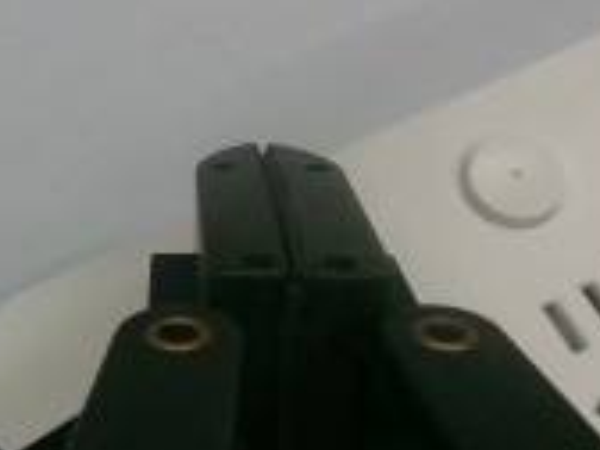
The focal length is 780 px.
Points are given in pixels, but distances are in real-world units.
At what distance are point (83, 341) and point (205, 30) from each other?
88mm

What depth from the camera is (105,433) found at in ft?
0.203

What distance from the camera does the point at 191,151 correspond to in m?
0.159

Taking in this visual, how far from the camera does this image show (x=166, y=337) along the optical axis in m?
0.078

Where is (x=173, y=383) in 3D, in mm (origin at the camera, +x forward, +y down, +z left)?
(69, 14, 12)

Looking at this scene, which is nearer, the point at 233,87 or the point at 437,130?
the point at 437,130

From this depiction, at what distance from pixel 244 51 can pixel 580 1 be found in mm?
74

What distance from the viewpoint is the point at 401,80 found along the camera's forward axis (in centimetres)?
16.8

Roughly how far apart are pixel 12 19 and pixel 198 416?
13.7 cm

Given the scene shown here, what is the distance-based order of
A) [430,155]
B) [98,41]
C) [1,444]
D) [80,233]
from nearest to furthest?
1. [1,444]
2. [430,155]
3. [80,233]
4. [98,41]

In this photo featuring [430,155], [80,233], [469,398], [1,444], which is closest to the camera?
[469,398]

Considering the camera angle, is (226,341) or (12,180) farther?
(12,180)

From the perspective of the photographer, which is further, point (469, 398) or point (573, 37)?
point (573, 37)

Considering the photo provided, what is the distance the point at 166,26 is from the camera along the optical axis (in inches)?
6.78

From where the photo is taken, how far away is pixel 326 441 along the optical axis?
8.7 centimetres

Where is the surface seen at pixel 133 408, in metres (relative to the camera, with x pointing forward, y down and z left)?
(0.065, 0.016, 0.014)

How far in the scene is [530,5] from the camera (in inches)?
6.99

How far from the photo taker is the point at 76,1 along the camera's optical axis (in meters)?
0.175

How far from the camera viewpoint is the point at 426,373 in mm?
72

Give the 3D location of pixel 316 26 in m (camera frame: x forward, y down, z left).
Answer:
(0.174, -0.043, -0.003)

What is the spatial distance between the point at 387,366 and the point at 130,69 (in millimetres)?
112
